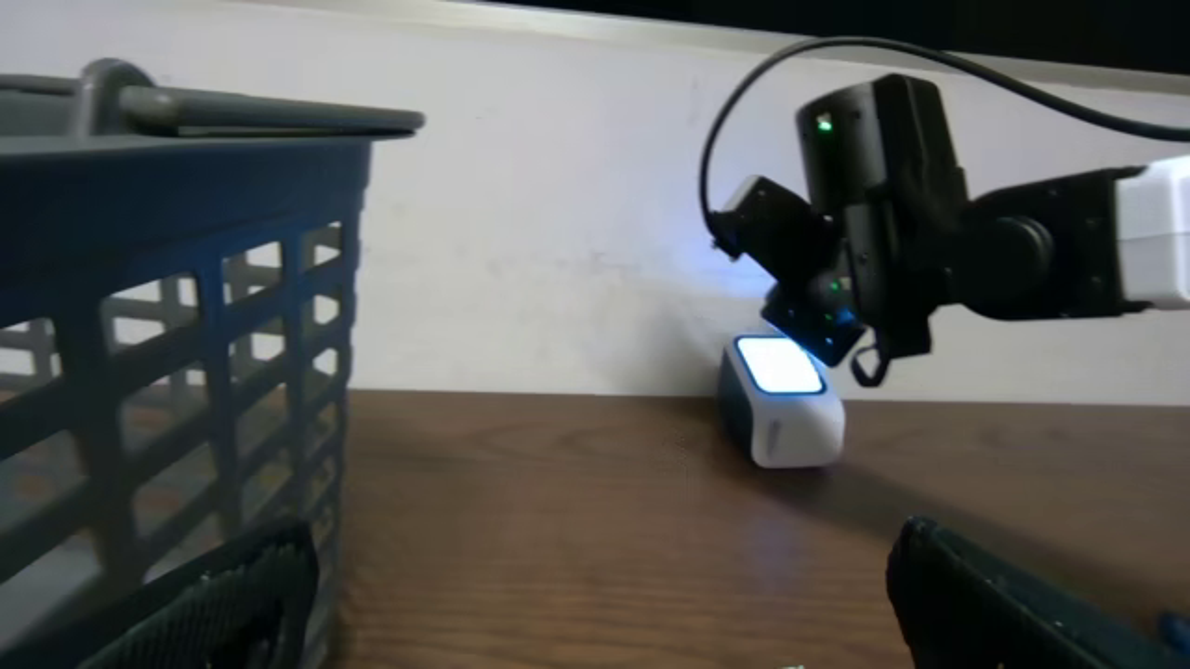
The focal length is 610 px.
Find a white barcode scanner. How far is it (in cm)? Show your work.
Location: (778, 400)
Opposite edges: (718, 401), (841, 401)
Apparent span = 841 - 718 = 123 px
Actual span: about 11.3 cm
Distance from the camera = focal length * actual span / apparent span = 610 * 11.3 / 123 = 56.0 cm
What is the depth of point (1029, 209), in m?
0.262
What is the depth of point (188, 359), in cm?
14.1
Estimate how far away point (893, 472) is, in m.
0.549
